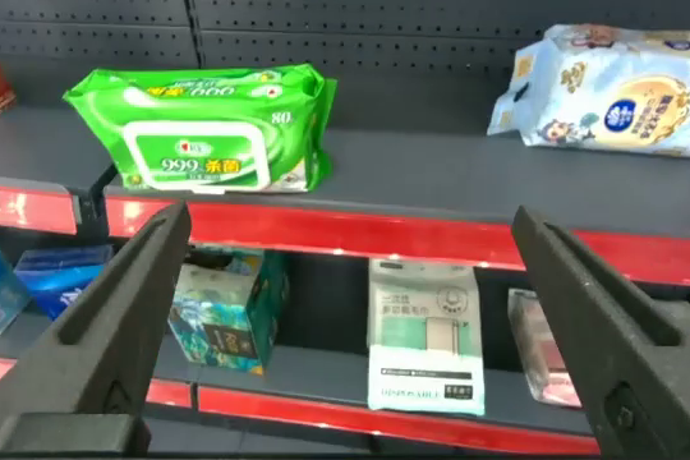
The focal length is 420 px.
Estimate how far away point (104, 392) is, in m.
0.076
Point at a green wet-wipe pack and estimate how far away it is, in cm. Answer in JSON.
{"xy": [202, 128], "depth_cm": 33.0}
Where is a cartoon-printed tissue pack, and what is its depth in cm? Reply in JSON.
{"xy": [630, 88], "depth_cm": 37.8}
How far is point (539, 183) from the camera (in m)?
0.390
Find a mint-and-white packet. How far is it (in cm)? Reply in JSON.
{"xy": [427, 335], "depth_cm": 63.9}
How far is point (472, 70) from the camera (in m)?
0.569
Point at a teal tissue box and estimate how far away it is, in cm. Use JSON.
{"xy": [221, 313], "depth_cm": 57.6}
